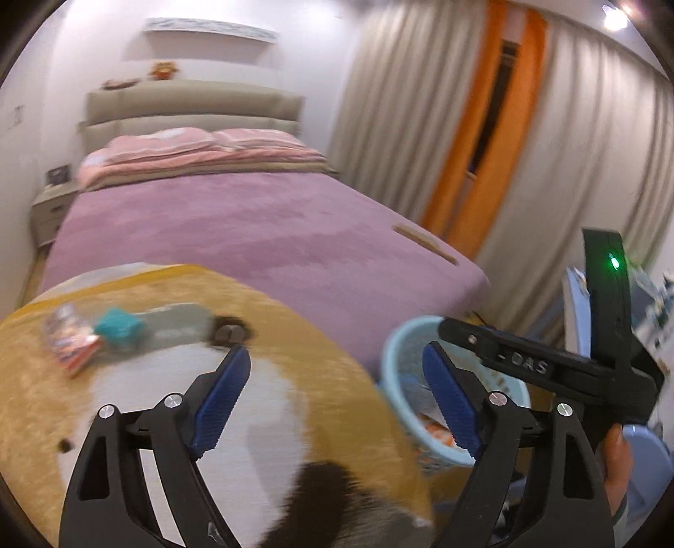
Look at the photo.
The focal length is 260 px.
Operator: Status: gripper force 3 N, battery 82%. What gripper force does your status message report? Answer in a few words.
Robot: 3 N
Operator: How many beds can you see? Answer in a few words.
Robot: Just one bed
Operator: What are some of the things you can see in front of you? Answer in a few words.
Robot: Bed, pillows, curtains, nightstand, basket
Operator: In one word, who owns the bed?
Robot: Unknown
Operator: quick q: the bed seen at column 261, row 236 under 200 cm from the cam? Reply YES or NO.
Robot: YES
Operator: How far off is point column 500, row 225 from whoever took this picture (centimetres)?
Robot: The depth is 148.0 cm.
